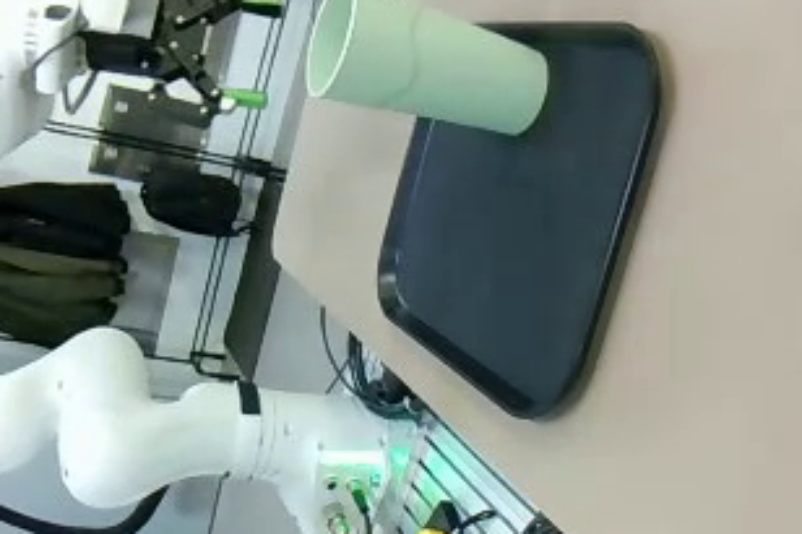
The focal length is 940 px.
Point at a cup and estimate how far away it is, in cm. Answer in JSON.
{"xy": [384, 50], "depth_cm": 58.8}
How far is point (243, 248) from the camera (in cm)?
465.2
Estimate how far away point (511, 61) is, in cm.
63.6
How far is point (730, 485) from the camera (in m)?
0.452
